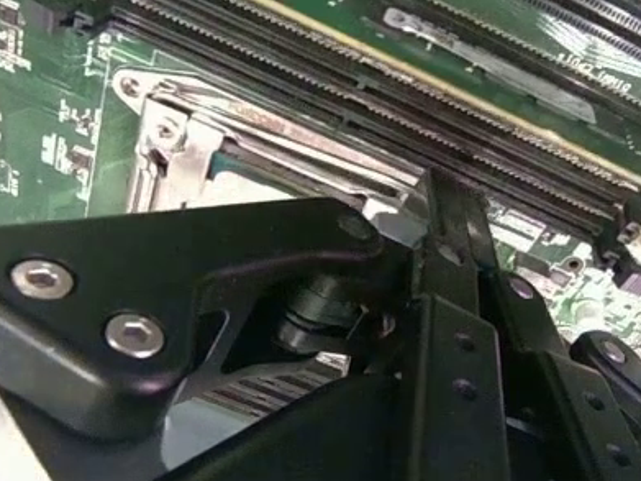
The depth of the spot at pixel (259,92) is 16.3 cm.
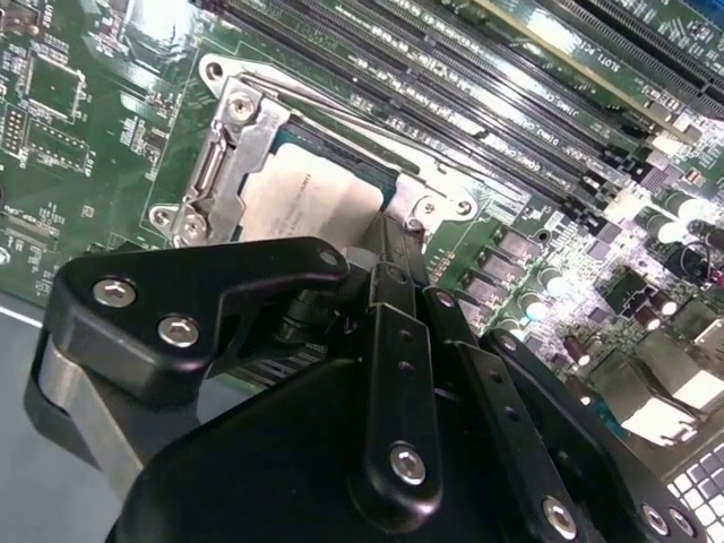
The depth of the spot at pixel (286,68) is 14.1 cm.
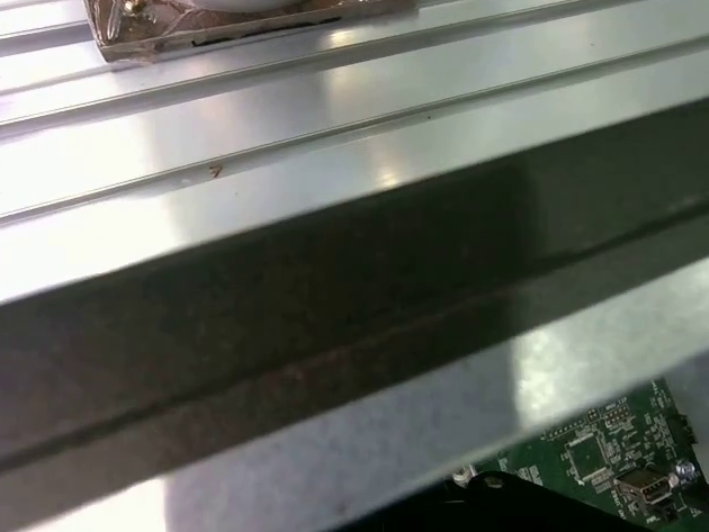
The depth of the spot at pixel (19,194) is 19.1 cm.
